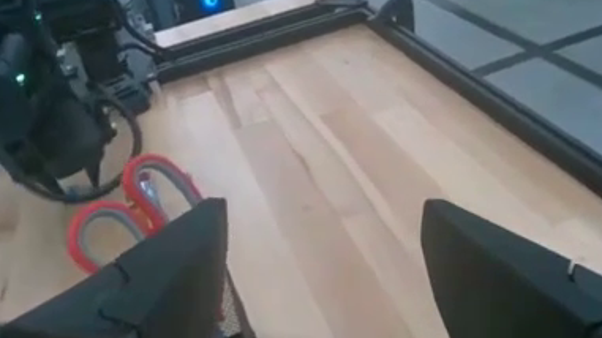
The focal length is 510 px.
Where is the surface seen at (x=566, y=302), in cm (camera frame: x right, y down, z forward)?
(3.2, 1.6, 6.4)

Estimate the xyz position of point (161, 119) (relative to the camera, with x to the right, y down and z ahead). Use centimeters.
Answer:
(-16.5, -5.9, 60.5)

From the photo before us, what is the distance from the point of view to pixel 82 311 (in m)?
0.06

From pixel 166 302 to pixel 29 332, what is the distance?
0.093 feet

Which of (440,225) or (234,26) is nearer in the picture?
(440,225)

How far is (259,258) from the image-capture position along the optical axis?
0.41 m

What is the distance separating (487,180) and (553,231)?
0.07m

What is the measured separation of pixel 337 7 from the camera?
73.1 cm

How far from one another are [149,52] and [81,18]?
10.9cm

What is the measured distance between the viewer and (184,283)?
7.4 centimetres

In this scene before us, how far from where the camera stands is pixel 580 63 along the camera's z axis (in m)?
1.97

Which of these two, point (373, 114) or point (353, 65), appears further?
point (353, 65)

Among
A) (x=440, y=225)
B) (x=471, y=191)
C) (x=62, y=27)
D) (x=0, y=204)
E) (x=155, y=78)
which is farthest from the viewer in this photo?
(x=155, y=78)

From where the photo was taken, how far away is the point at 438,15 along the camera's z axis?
247.7 cm

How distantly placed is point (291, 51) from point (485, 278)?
0.63 m

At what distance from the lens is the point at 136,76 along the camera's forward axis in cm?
65.0

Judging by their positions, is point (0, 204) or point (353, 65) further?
point (353, 65)

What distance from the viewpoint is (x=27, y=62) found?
358mm

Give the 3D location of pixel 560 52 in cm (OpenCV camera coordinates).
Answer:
(102.6, -46.2, 204.9)

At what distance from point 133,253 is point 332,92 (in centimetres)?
52.1

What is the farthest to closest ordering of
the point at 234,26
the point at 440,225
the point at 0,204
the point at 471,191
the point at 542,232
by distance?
the point at 234,26
the point at 0,204
the point at 471,191
the point at 542,232
the point at 440,225

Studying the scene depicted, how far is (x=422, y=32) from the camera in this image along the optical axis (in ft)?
7.78

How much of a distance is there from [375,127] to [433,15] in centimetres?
216.3
